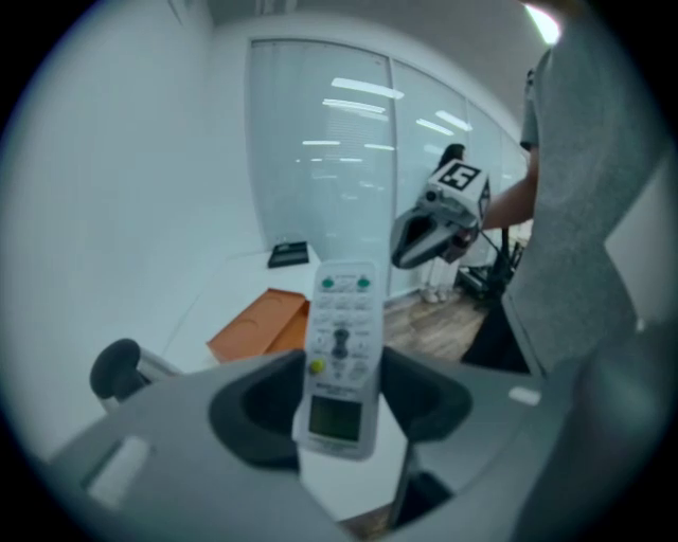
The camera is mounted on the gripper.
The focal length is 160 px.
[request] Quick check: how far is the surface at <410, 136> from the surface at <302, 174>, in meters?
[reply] about 0.986 meters
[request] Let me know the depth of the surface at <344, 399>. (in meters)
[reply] about 0.075 meters
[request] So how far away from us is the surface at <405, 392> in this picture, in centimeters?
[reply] about 6.5 centimeters
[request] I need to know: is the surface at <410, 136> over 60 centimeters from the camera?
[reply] yes
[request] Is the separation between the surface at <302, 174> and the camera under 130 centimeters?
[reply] yes
